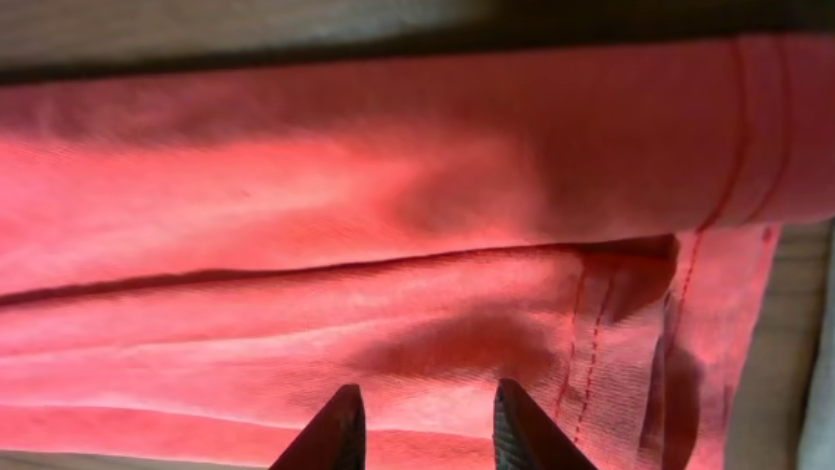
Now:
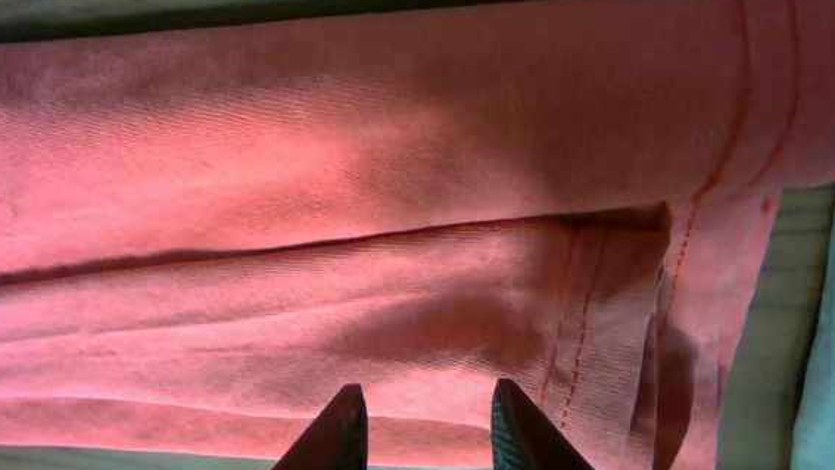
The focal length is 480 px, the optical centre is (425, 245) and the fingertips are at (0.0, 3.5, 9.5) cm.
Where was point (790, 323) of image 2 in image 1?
[792, 345]
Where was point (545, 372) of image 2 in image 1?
[559, 389]
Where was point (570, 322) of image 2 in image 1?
[582, 344]
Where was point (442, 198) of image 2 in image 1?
[463, 226]
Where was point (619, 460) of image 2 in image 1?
out of view
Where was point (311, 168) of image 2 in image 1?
[341, 198]
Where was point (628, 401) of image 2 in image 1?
[637, 419]
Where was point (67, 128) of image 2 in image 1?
[119, 160]
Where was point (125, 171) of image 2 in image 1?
[169, 198]
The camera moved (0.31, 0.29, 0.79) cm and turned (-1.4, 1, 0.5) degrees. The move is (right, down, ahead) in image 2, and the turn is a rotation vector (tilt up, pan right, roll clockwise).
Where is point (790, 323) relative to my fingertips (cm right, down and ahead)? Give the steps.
Match in image 1: (792, 345)
Lens distortion: small, but the shift is too small to rely on once the turn is undone
Depth ≈ 12.1 cm
Right of the camera = (x - centre x) · depth / focal length = (790 - 425) · 12.1 / 480 = 9.2 cm
Down from the camera = (y - centre y) · depth / focal length = (323 - 245) · 12.1 / 480 = 2.0 cm
Offset = (right, down, depth) - fingertips = (9.2, 2.0, 12.1) - (0.0, 3.5, 9.5) = (9.2, -1.5, 2.6) cm
Is that point where the fingertips would close? no
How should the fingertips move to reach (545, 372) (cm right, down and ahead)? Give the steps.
Match in image 1: (559, 389)
Lens distortion: small
Without the rotation = (559, 389) rotated by (1.4, -1, -0.5) degrees = (550, 375)
Parallax in x = 550 - 545 = 5 px, too small to triangulate
Depth ≈ 10.5 cm
Right of the camera = (x - centre x) · depth / focal length = (545 - 425) · 10.5 / 480 = 2.6 cm
Down from the camera = (y - centre y) · depth / focal length = (372 - 245) · 10.5 / 480 = 2.8 cm
Offset = (right, down, depth) - fingertips = (2.6, 2.8, 10.5) - (0.0, 3.5, 9.5) = (2.6, -0.7, 1.0) cm
Is that point where the fingertips would close? maybe
